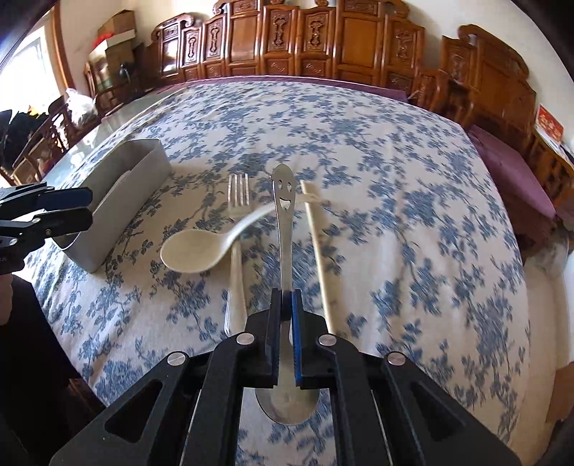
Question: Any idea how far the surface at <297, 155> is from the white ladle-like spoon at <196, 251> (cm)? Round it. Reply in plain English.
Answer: roughly 20 cm

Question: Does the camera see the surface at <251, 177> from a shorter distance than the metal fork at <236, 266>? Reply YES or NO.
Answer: NO.

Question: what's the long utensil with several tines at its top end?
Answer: It's a fork.

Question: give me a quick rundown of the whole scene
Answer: A black gripper is reaching over a table with a blue and white floral cloth, with utensils grouped in the middle. A grey bin sits at the left edge near another black gripper. Carved wooden furniture lines the background.

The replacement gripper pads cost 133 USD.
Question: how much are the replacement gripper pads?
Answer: They cost 133 USD.

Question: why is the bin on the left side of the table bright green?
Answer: It isn't green, the bin is grey.

